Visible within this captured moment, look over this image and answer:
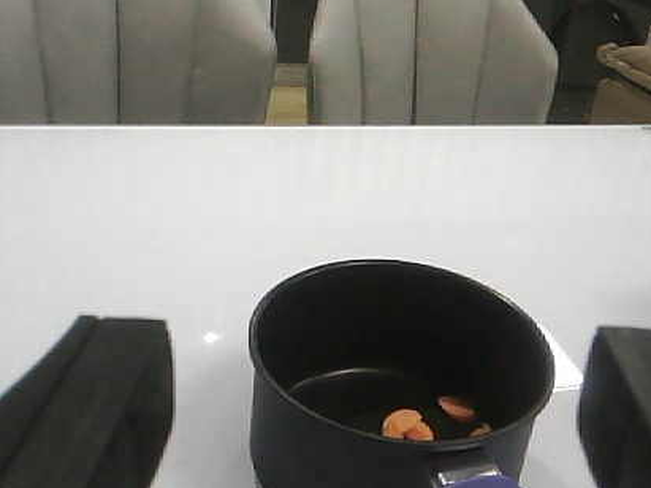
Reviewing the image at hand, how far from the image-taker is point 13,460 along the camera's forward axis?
0.272 ft

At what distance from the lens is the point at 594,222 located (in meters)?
0.80

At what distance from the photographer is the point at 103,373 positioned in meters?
0.10

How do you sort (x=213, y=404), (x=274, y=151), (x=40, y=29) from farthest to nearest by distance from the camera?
(x=40, y=29)
(x=274, y=151)
(x=213, y=404)

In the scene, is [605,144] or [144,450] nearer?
[144,450]

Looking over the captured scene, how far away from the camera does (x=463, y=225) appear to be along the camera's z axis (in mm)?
764

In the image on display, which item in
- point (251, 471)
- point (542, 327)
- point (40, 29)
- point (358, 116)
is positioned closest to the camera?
point (251, 471)

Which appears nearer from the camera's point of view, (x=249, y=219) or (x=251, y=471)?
(x=251, y=471)

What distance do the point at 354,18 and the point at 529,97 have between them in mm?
355

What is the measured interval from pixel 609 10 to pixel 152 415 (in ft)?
7.59

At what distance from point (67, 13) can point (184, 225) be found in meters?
0.73

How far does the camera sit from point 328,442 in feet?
1.25

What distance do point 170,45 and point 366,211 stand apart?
0.71 metres

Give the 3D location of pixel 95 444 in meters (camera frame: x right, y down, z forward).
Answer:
(-0.024, 0.021, 0.086)

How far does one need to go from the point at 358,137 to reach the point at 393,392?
0.48 metres

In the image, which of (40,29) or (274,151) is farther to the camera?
(40,29)

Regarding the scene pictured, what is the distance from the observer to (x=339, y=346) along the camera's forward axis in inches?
21.03

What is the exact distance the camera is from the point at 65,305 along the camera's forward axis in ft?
1.95

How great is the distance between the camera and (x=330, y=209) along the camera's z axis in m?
0.77

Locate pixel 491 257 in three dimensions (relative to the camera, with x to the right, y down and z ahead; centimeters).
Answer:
(15.4, 1.3, 71.4)

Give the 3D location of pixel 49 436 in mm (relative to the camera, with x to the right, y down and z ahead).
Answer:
(-29, 20, 86)

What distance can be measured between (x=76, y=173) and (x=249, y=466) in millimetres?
427

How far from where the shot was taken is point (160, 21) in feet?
4.33
